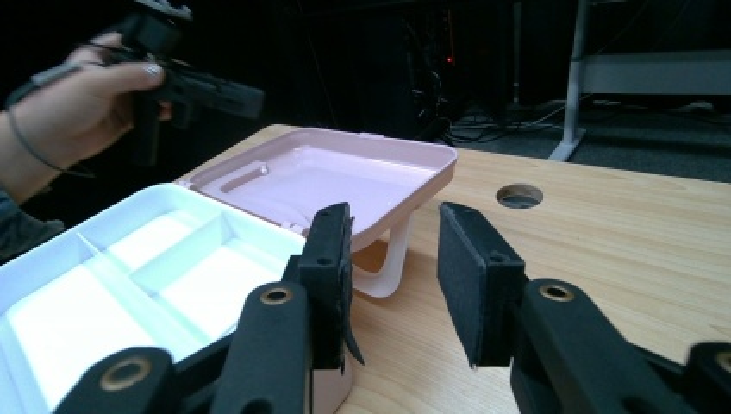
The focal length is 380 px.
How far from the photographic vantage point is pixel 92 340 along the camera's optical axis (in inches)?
9.05

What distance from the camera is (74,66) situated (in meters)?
0.319

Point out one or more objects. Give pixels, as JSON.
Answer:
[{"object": "white divided tray", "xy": [130, 266]}]

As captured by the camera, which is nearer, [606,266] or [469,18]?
[606,266]

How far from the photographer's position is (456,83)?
2106mm

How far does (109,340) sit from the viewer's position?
0.227m

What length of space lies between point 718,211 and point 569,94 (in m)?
1.370

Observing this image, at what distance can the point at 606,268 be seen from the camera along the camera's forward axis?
0.317 metres

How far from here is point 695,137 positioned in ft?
5.026

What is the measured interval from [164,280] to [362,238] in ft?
0.448

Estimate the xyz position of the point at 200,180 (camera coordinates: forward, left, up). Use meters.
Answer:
(0.356, 0.156, 0.025)

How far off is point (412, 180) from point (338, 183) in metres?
0.071

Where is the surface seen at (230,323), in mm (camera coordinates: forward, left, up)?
(210, 76, -66)

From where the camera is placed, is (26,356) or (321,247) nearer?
(321,247)

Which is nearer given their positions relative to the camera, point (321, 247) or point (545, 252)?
point (321, 247)

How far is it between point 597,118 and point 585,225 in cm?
180.1

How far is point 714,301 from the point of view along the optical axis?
0.274 m

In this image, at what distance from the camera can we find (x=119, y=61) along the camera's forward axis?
0.333 metres
